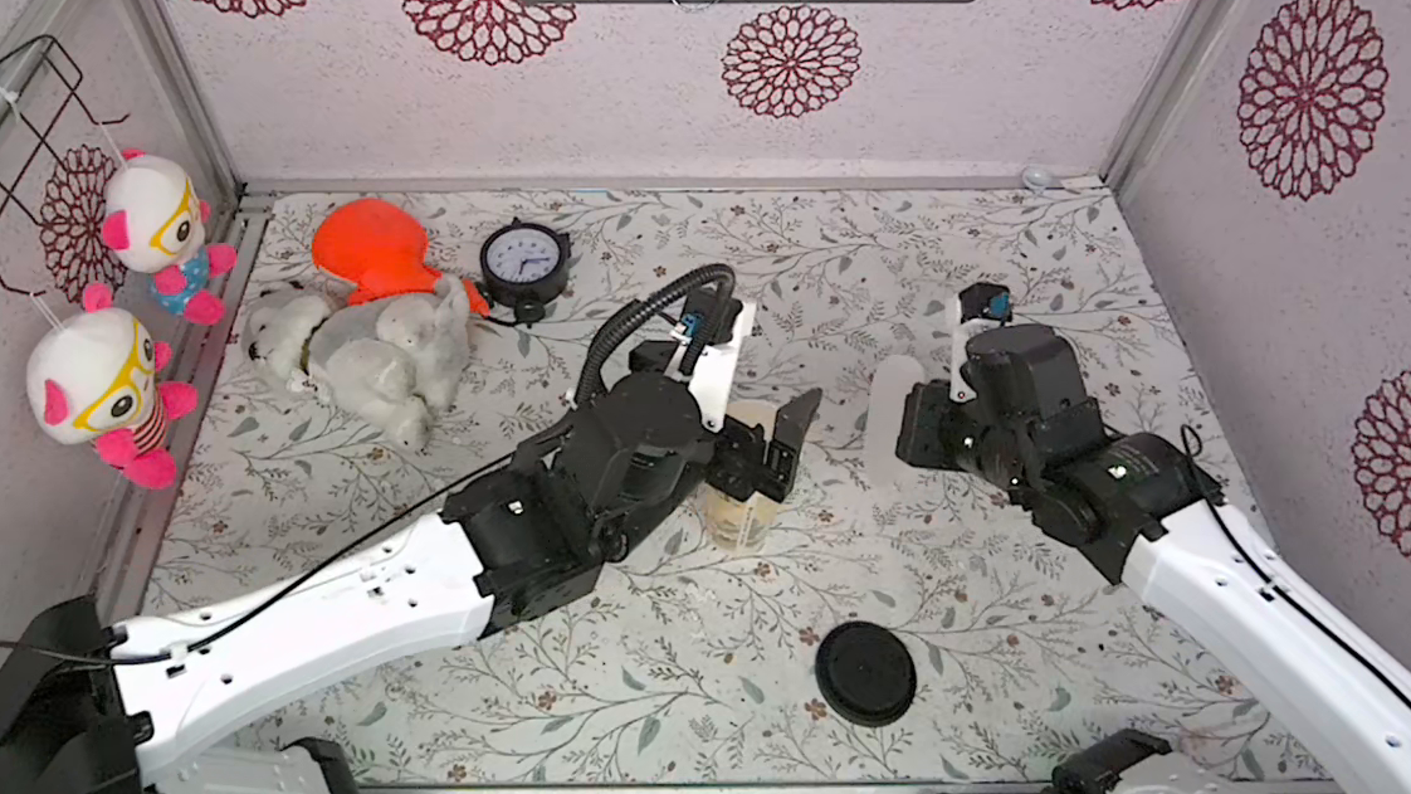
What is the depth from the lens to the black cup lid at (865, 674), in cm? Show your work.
Opposite edges: (813, 674), (917, 674)
Physical size ≈ 9.3 cm
Size in pixels = 917 - 813 = 104 px
Focal length ≈ 940 px
Distance = focal length · physical size / size in pixels = 940 · 9.3 / 104 = 84.1 cm
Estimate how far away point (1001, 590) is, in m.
0.898
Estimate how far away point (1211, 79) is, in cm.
109.8
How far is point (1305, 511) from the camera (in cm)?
94.6
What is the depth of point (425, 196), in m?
1.231
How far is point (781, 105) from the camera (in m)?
1.204
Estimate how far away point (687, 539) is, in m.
0.932
